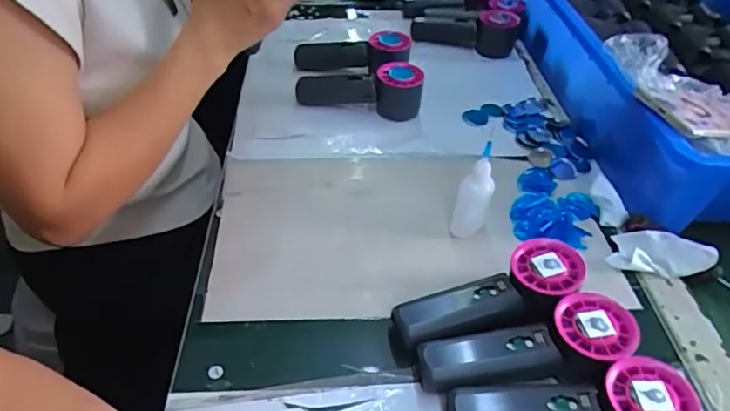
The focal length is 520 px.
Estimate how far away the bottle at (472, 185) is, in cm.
48.0
